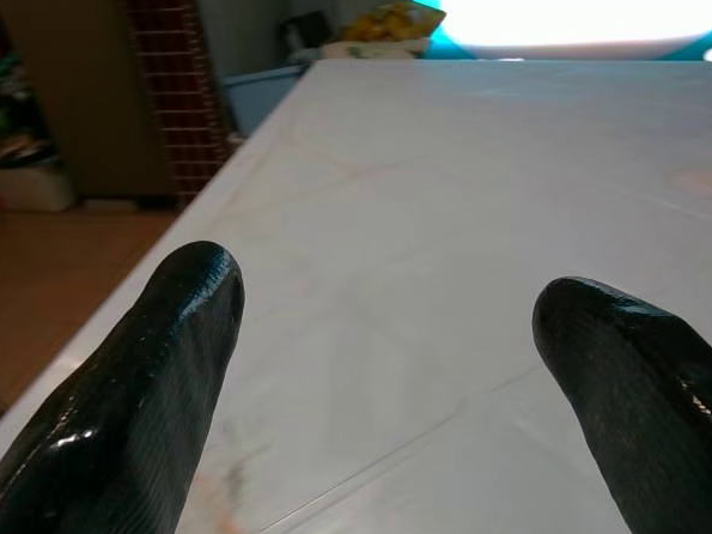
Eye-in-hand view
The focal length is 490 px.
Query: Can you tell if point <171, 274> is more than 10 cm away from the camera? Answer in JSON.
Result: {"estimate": false}
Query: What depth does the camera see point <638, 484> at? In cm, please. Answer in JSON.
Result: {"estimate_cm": 7.1}
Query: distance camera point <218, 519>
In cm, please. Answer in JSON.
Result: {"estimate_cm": 16.6}
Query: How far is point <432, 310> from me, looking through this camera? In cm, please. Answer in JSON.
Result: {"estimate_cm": 25.3}
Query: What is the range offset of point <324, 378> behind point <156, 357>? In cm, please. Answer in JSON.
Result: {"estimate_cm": 15.0}
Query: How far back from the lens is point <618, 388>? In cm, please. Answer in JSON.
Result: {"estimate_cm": 7.6}
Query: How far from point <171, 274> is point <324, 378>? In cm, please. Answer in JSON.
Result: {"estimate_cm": 14.1}
